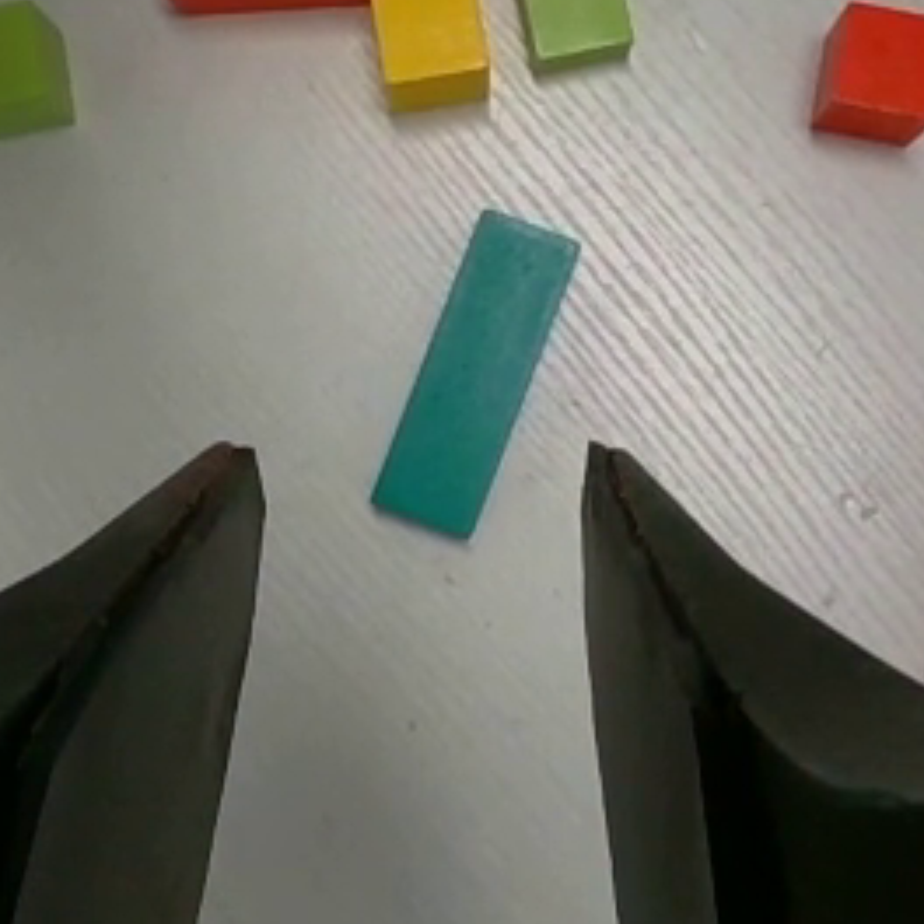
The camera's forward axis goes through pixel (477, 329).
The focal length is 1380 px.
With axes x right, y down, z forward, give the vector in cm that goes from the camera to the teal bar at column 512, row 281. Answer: (0.8, -1.1, 32.9)
